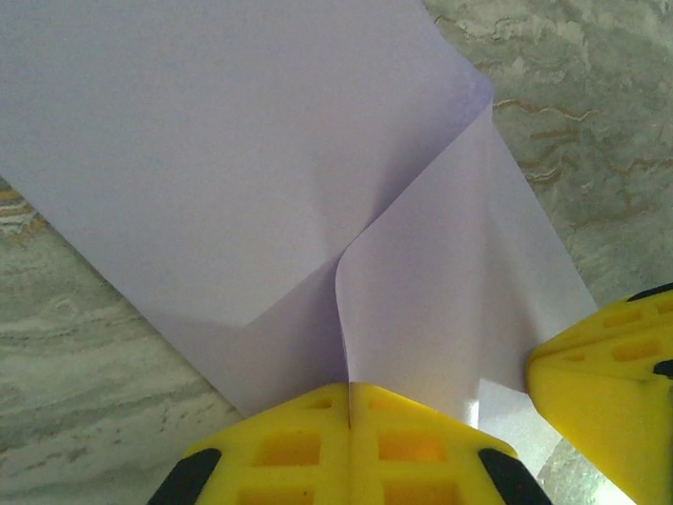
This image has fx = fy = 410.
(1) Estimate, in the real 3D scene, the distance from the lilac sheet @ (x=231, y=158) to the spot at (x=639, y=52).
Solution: 152 mm
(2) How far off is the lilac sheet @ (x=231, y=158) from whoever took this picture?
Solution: 84 mm
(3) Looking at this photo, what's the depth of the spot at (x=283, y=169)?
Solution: 89 mm
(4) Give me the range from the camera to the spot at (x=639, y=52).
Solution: 146 mm
